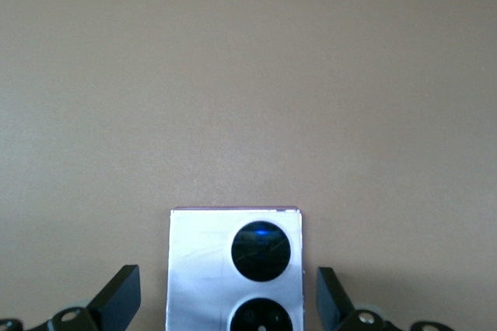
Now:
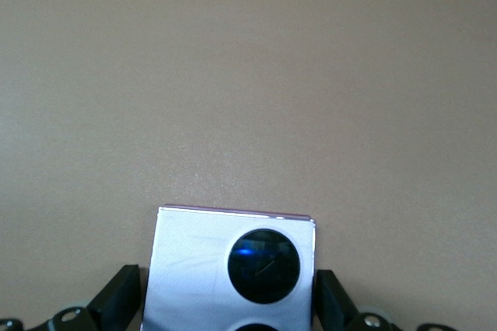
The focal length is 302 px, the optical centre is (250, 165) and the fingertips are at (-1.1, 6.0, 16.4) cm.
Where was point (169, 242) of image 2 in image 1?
[182, 239]
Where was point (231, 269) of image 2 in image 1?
[234, 256]
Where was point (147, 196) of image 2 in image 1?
[156, 204]
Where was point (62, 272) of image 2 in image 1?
[95, 274]
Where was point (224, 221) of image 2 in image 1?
[225, 217]
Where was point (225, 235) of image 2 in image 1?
[227, 228]
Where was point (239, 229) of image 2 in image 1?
[238, 223]
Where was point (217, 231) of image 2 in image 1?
[220, 226]
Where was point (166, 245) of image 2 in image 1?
[180, 241]
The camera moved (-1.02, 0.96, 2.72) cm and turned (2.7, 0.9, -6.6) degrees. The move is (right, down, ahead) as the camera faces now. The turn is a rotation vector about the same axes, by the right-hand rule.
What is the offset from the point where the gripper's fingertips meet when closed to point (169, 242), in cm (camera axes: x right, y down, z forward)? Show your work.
Match in image 1: (182, 239)
Lens distortion: small
With the camera's turn undone = (182, 239) rotated by (-2.7, -0.9, 6.6) degrees = (167, 246)
Parallax in y = 246 - 242 = 4 px, too small to triangulate
Depth by eye: about 14.5 cm
Right of the camera = (x - centre x) * depth / focal length = (169 - 250) * 14.5 / 302 = -3.9 cm
Down from the camera = (y - centre y) * depth / focal length = (242 - 165) * 14.5 / 302 = 3.7 cm
Offset = (right, down, depth) - fingertips = (-3.9, 3.7, 14.5) - (-1.1, 6.0, 16.4) = (-2.8, -2.3, -1.9) cm
Would closing now pinch that exact spot? no
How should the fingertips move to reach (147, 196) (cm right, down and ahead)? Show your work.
Match in image 1: (156, 204)
Lens distortion: small
With the camera's turn undone = (156, 204) rotated by (-2.7, -0.9, 6.6) degrees = (145, 207)
Parallax in y = 207 - 196 = 11 px
Pixels from centre = 207 - 165 = 42 px
Depth = (focal length * move down - pixels from centre * move ahead) / parallax = (302 * 0.96 - 42 * 2.72) / 11 = (289.92 - 114.24) / 11 = 175.68 / 11 = 16.0 cm
Right of the camera = (x - centre x) * depth / focal length = (147 - 250) * 16.0 / 302 = -5.5 cm
Down from the camera = (y - centre y) * depth / focal length = (196 - 165) * 16.0 / 302 = 1.6 cm
Offset = (right, down, depth) - fingertips = (-5.5, 1.6, 16.0) - (-1.1, 6.0, 16.4) = (-4.4, -4.4, -0.4) cm
Would closing now pinch that exact spot? no
